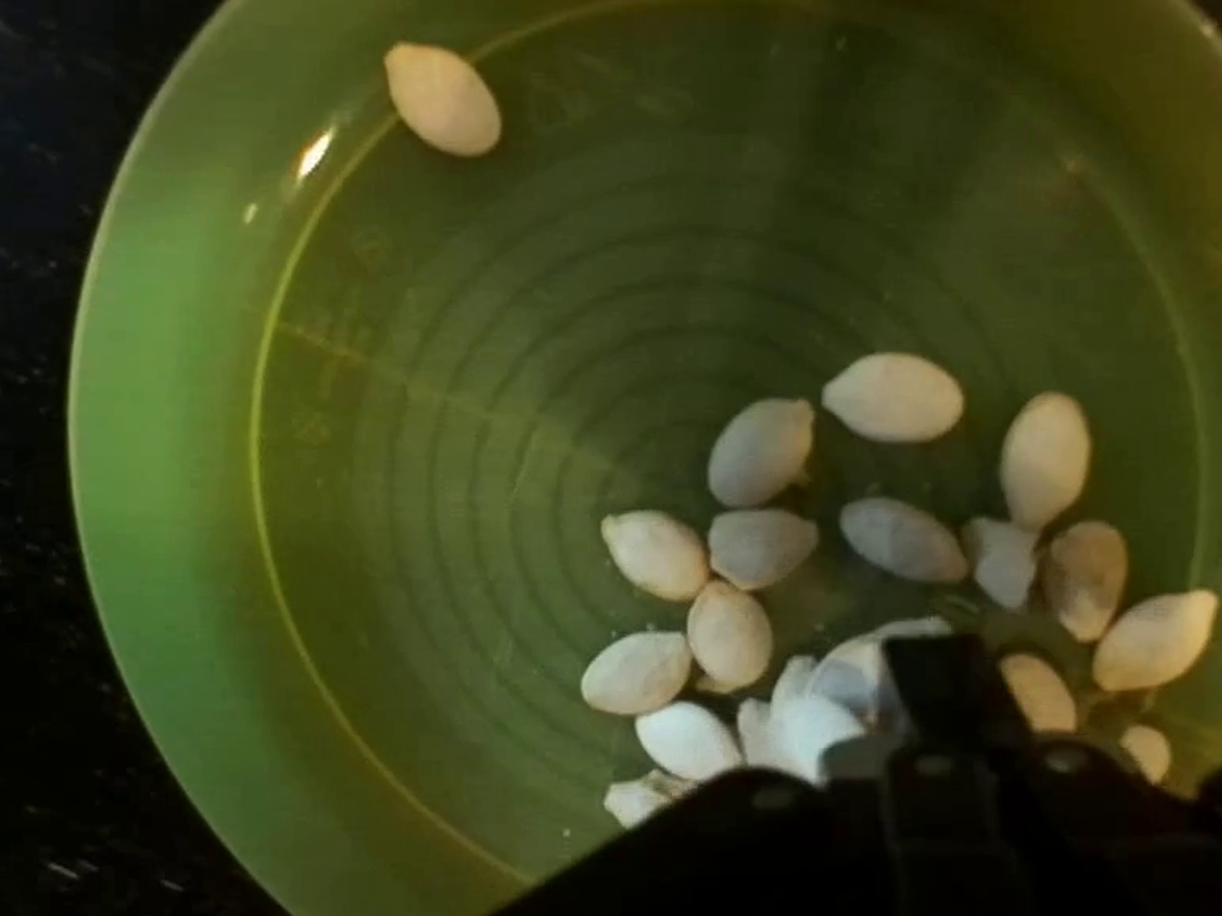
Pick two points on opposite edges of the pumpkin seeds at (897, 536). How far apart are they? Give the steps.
Actual span ≈ 2.1 cm
Edges: (844, 510), (966, 571)
Span in the image = √((966 − 844)² + (571 − 510)²) = 136 px
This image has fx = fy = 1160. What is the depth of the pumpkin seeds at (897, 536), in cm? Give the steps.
Distance = focal length × actual span ÷ span in the image = 1160 × 2.1 ÷ 136 = 17.9 cm
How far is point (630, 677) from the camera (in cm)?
18.5
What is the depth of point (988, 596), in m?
0.18
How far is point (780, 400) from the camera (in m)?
0.17
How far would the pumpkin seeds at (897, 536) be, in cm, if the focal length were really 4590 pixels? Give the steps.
Distance = focal length × actual span ÷ span in the image = 4590 × 2.1 ÷ 136 = 70.9 cm
